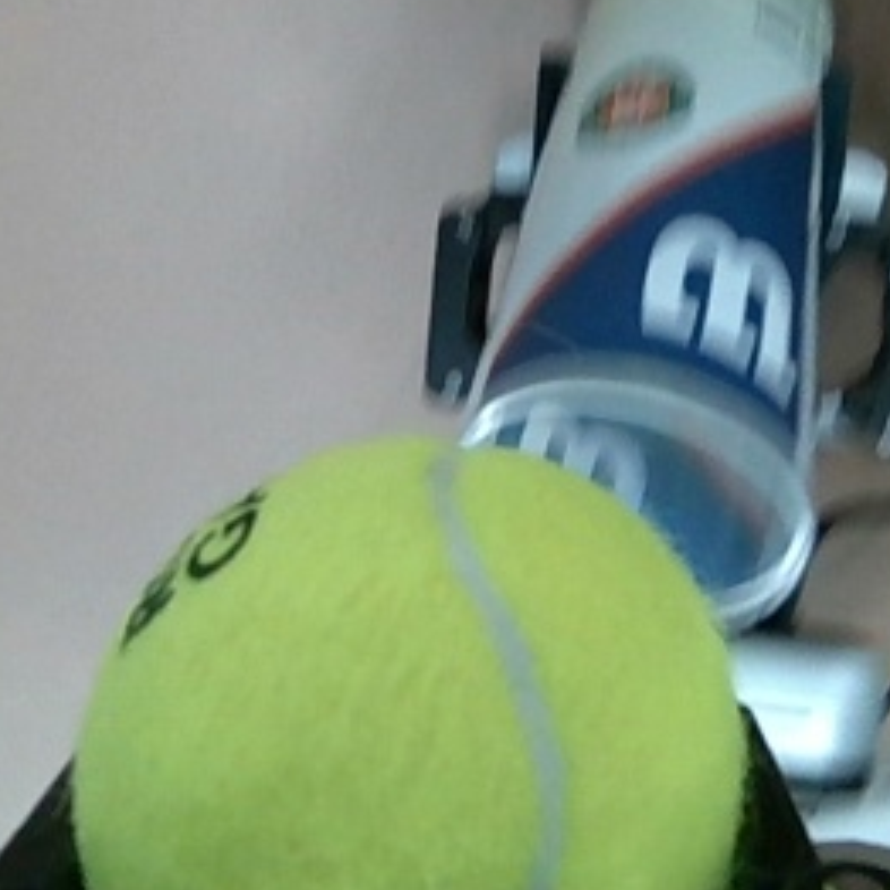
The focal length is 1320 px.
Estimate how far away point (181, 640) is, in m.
0.111
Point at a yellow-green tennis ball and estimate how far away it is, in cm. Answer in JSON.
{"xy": [412, 755], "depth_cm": 10.0}
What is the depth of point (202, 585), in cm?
11.6
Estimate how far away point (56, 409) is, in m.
0.651
